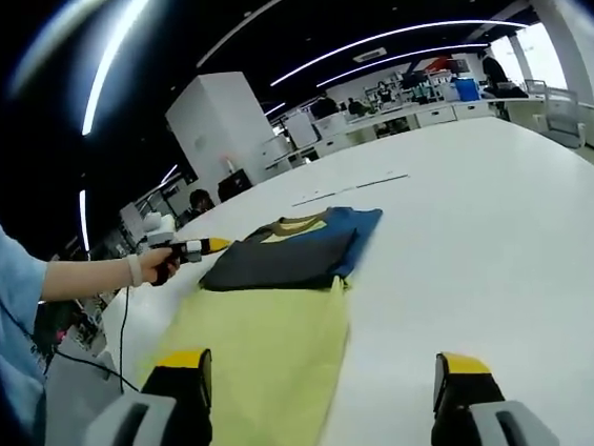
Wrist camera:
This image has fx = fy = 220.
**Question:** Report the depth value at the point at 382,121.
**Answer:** The camera is 209.3 cm from the point at 382,121.

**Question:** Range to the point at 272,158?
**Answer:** Looks like 262.5 cm.

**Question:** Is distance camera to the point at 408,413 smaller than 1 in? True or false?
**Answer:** false

